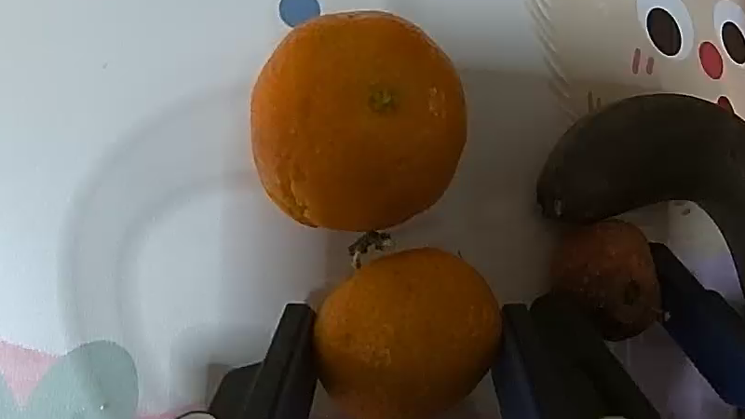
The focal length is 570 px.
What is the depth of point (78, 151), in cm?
11.5
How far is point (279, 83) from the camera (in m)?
0.105
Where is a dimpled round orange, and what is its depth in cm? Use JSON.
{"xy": [407, 336], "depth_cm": 9.8}
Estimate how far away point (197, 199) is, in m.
0.123
